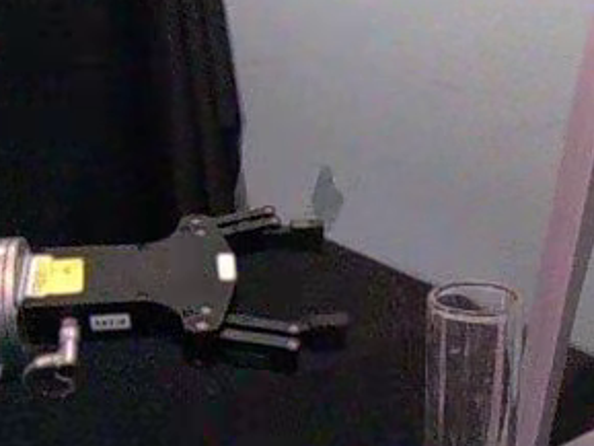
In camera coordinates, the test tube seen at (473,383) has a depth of 5.1 inches.
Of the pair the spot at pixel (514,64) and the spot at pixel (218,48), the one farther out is the spot at pixel (218,48).
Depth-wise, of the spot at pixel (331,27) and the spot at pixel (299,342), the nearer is the spot at pixel (299,342).
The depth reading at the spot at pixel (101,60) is 40.0 inches.
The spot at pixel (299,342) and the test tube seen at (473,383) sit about 10.2 inches from each other.
